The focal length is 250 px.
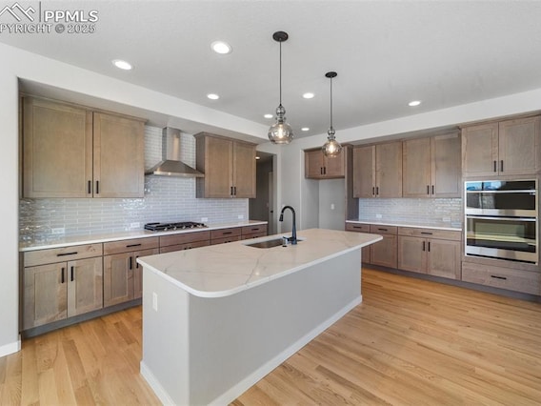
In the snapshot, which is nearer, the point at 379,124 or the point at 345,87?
the point at 345,87

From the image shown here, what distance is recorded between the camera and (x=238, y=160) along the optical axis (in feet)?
15.2

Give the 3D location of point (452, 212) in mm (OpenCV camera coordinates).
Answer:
(3133, 154, 4098)

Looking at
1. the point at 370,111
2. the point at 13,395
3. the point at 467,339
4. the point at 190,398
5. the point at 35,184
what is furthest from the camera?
the point at 370,111

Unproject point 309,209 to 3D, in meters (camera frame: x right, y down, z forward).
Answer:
(0.90, 0.14, 5.66)

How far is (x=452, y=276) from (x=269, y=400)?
11.2ft

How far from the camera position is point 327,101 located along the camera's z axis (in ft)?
11.1

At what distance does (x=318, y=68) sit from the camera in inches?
98.2

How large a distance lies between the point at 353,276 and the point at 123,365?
2.51 m

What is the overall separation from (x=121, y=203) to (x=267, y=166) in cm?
452

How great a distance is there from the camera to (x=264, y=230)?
4.78 metres

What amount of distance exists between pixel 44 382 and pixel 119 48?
2.74 metres

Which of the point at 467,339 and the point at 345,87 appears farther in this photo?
the point at 345,87

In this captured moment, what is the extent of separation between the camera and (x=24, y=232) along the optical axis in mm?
2913

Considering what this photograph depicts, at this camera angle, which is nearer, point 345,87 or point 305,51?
point 305,51

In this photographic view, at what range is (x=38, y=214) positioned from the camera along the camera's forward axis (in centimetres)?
300

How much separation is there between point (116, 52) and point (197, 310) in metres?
2.38

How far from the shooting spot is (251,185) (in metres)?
4.82

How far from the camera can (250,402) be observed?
1.69 m

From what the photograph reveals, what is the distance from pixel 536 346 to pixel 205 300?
118 inches

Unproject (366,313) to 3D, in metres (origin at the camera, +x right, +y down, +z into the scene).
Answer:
(1.15, 1.31, 2.92)

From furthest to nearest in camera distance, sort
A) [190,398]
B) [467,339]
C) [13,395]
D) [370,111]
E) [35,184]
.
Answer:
[370,111] > [35,184] > [467,339] > [13,395] > [190,398]

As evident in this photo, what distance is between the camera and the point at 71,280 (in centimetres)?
275
